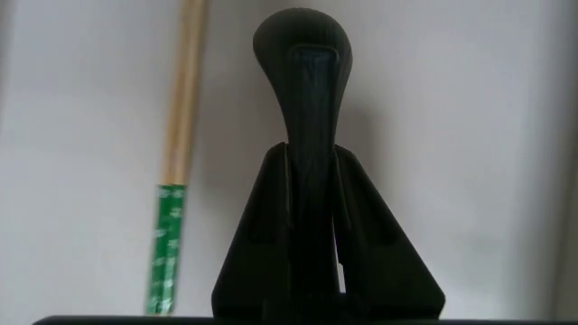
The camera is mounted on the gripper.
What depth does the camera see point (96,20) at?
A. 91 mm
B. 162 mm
B
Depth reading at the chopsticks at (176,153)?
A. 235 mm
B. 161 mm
B
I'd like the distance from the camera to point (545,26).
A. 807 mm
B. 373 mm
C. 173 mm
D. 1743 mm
C
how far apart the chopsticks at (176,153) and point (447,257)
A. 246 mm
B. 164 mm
B
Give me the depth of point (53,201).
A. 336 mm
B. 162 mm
B
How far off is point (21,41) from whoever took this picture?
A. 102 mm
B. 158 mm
B
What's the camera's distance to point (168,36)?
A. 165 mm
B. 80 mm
A
